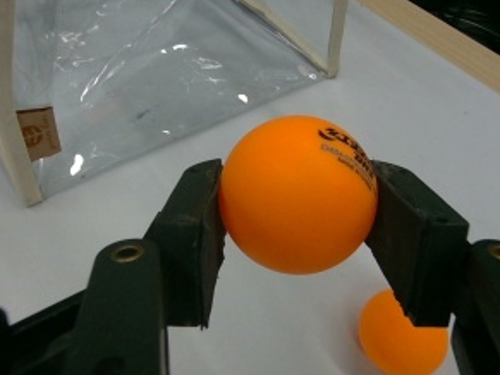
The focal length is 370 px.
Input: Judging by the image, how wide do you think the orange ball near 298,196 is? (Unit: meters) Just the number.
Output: 0.033
